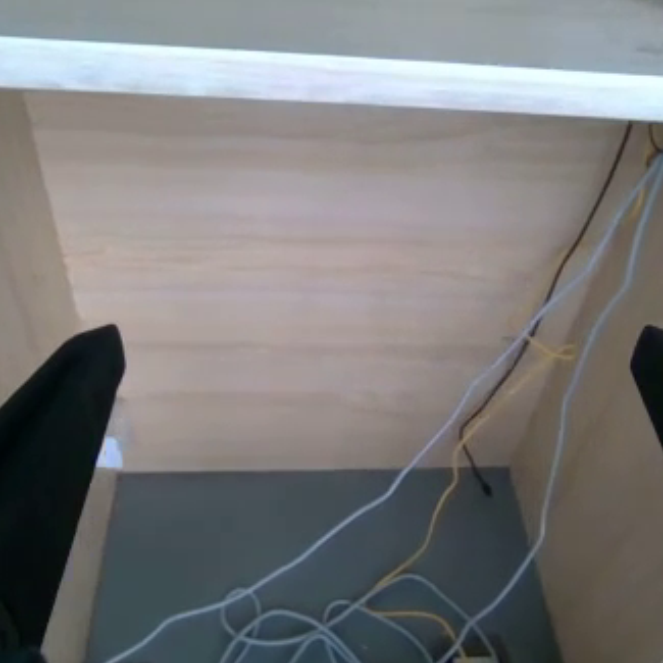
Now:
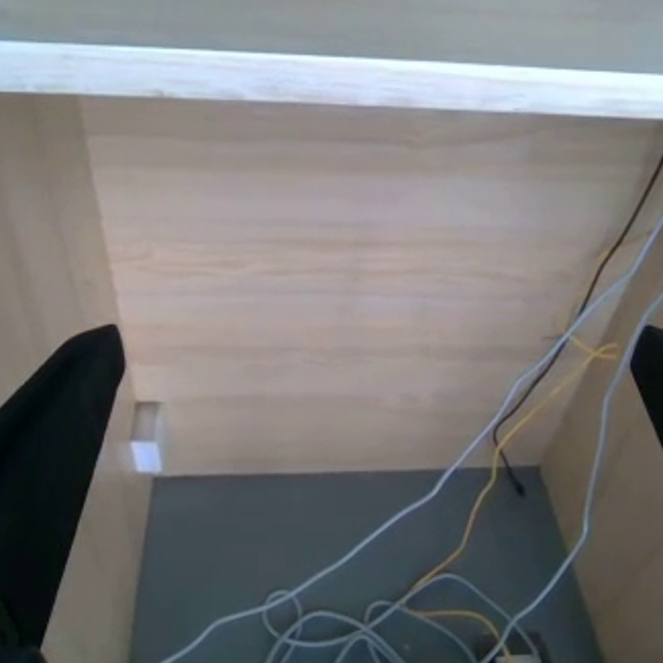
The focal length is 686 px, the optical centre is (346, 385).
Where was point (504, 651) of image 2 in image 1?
[461, 653]
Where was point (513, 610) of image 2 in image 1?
[472, 612]
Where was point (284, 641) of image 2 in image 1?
[240, 639]
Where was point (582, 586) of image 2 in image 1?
[545, 588]
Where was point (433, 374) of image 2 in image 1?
[395, 373]
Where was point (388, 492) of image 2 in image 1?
[349, 490]
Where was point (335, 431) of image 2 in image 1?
[299, 429]
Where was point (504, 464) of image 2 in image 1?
[470, 464]
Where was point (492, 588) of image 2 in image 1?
[452, 589]
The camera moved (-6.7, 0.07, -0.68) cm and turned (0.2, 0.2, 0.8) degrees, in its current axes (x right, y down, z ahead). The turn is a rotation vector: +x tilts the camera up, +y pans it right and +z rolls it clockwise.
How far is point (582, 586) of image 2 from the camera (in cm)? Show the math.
Match in image 1: (545, 588)
Lens distortion: small
Corrected for the turn = (545, 588) rotated by (-0.2, -0.2, -0.8) degrees = (545, 588)
Shift in x = 545 - 582 = -37 px
Pixels from centre = 545 - 346 = 199 px
Depth = (focal length * move right - pixels from centre * move ahead) / shift = (686 * (-6.7) - 199 * (-0.68)) / (-37) = (-4596.2 - (-135.32)) / (-37) = -4460.88 / (-37) = 120.6 cm
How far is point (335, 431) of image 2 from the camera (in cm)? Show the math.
Match in image 1: (299, 429)
Lens distortion: small
Corrected for the turn = (299, 429) rotated by (-0.2, -0.2, -0.8) degrees = (297, 432)
Shift in x = 297 - 335 = -38 px
Pixels from centre = 297 - 346 = -49 px
Depth = (focal length * move right - pixels from centre * move ahead) / shift = (686 * (-6.7) - (-49) * (-0.68)) / (-38) = (-4596.2 - 33.32) / (-38) = -4629.52 / (-38) = 121.8 cm
